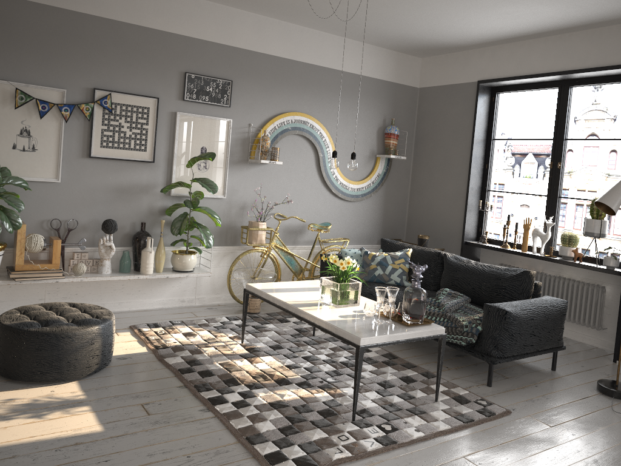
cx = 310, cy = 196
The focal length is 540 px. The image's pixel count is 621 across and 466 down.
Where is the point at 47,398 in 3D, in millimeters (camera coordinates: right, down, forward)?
(-1518, 1169, 3098)

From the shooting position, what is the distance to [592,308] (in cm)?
510

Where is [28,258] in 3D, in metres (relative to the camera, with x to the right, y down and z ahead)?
(-2.38, 0.52, 4.52)

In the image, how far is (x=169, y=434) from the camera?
9.24 feet

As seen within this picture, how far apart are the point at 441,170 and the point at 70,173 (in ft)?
13.5

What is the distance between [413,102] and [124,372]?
4.78m

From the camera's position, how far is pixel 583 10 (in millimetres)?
4550

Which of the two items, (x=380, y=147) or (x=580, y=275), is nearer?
(x=580, y=275)

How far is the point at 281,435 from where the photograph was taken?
2.87m

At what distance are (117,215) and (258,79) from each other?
1969 mm

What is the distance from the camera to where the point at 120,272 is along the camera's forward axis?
189 inches

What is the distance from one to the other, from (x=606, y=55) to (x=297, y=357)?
12.7 ft

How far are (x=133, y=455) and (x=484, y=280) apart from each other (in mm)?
3094

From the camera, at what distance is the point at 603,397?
153 inches

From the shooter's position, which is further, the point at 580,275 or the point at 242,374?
the point at 580,275

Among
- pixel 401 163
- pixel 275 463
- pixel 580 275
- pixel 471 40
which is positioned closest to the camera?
pixel 275 463

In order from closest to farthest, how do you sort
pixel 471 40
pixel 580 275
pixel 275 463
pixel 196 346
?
1. pixel 275 463
2. pixel 196 346
3. pixel 580 275
4. pixel 471 40

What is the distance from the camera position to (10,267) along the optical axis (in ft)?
14.3

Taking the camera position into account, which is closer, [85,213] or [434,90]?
[85,213]

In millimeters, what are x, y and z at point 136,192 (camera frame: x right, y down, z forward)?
(-1617, -40, 4978)

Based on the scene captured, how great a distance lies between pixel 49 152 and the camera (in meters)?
4.52

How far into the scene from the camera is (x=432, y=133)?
21.8 ft

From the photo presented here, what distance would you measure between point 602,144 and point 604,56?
35.0 m
